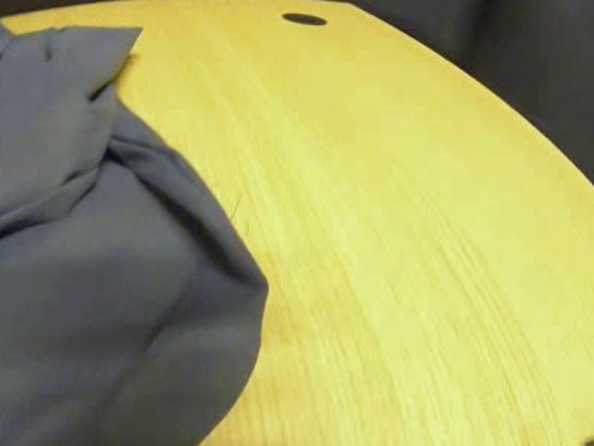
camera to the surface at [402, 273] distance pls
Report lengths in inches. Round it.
About 9 in from the camera.
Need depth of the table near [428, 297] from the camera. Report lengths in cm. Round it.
The camera is 23 cm from the table near [428, 297].
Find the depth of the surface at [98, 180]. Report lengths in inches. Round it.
That's 10 in.
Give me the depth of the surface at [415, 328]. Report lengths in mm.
About 210 mm.
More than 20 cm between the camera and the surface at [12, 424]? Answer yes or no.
no
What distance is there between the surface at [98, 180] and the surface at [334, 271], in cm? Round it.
They're about 14 cm apart.
